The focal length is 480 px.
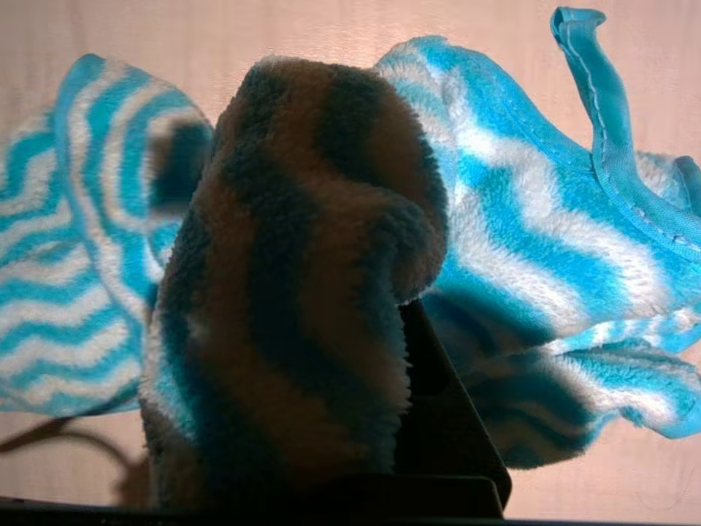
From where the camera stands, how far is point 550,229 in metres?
0.191

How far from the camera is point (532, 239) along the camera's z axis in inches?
7.47

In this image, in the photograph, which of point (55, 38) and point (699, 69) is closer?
point (55, 38)

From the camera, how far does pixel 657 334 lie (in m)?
0.219

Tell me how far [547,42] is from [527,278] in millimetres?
102

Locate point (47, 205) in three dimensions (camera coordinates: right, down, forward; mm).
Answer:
(-130, -25, 191)

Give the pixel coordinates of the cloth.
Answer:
[290, 292]

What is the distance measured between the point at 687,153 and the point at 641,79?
4.0cm

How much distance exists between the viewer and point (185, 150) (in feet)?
0.619

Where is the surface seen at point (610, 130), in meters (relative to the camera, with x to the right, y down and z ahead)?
(0.113, -0.058, 0.218)

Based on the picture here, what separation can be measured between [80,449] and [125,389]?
4.4 centimetres

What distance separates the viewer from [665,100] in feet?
0.722

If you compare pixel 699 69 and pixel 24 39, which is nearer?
pixel 24 39

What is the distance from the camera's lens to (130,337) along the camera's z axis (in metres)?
0.200

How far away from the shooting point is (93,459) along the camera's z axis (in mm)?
216

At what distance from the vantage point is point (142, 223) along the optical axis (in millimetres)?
187

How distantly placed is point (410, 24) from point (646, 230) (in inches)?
5.00
